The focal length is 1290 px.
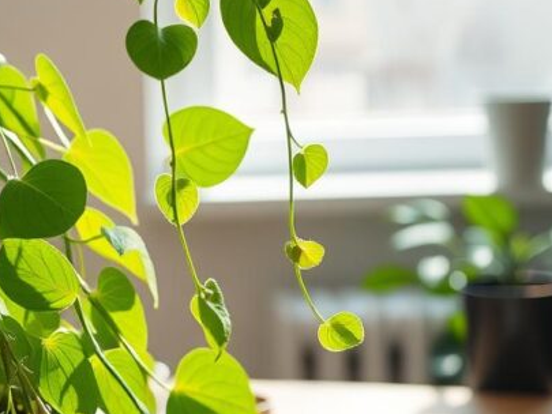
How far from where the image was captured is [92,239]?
2.44 feet

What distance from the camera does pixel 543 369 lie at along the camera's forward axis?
1460mm

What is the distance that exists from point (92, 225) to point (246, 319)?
1.86 m

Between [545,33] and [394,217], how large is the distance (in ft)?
2.60

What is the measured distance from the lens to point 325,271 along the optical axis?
8.91 feet

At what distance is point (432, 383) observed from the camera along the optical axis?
7.97 feet

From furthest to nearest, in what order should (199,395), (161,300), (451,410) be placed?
(161,300), (451,410), (199,395)

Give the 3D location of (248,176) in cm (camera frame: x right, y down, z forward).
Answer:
(-6, -7, 279)

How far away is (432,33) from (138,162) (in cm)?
75

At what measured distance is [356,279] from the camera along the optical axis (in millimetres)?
2710

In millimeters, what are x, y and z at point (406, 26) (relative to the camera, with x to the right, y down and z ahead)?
(282, -393, 2854)

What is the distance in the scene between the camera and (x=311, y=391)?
1.48 m

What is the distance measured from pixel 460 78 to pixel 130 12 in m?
0.78

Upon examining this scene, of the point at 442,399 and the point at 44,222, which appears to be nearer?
the point at 44,222

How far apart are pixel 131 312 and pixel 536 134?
1787 mm

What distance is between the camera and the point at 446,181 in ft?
8.79

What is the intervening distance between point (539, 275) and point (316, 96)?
1265 mm

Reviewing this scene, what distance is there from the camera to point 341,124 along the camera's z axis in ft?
9.31

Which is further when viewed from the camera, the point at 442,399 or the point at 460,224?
the point at 460,224

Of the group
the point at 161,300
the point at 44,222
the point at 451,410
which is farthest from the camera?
the point at 161,300

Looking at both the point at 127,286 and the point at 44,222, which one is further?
the point at 127,286

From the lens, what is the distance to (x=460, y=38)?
2.86m

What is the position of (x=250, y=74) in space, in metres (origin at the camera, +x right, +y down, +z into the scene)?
(-0.06, -0.29, 2.82)
